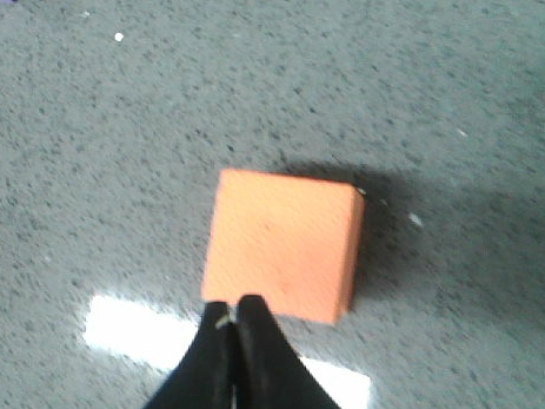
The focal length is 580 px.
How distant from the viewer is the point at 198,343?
9.3 centimetres

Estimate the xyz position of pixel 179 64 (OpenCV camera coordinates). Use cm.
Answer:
(-5.4, -8.2, 33.4)

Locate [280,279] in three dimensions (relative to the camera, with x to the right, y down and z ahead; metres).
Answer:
(0.003, 0.032, 0.246)

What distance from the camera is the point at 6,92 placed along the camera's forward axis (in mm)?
357

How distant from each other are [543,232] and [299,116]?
131 mm

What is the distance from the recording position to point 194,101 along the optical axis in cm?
32.9

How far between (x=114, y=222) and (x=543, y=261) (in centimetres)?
22.4

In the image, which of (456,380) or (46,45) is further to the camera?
(46,45)

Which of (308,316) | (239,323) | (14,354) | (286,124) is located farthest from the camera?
(14,354)

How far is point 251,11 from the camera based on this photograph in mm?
327

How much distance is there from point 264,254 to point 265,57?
0.127 m

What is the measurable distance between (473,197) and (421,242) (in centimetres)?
3.3

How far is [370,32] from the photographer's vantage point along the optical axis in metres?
0.311

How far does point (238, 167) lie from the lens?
1.050 ft

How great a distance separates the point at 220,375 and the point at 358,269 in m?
0.222

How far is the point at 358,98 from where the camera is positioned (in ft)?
1.014

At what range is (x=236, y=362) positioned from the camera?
3.64 inches

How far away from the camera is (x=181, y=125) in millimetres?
330

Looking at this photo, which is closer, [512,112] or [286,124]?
[512,112]

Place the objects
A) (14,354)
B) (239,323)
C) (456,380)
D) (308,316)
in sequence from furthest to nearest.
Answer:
1. (14,354)
2. (456,380)
3. (308,316)
4. (239,323)

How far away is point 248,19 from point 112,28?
8.6 centimetres

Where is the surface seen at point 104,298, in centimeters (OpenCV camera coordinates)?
(-9.7, 5.4, 33.0)
